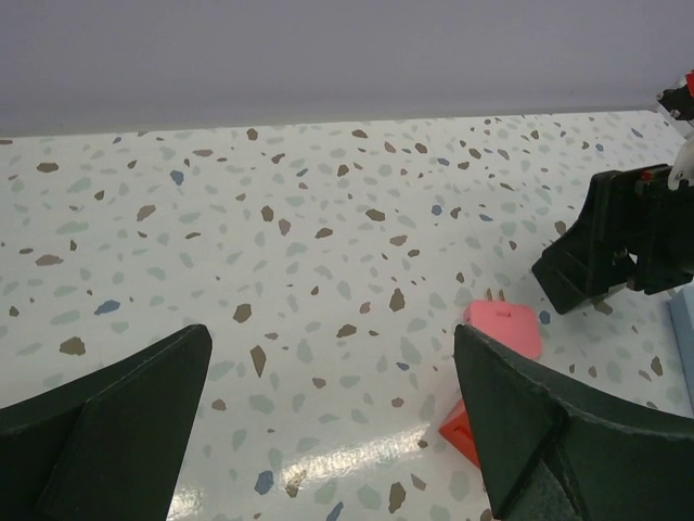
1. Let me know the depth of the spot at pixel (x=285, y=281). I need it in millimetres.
About 389 millimetres from the camera.
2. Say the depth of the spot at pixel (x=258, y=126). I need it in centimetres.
I'd estimate 49.8 centimetres.
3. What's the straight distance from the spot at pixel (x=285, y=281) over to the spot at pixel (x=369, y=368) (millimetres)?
They're about 109 millimetres apart.
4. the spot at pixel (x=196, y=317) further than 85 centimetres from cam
no
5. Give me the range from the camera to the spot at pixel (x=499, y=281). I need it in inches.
About 16.9 inches.
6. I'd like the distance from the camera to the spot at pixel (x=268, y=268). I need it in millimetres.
Looks like 394 millimetres.
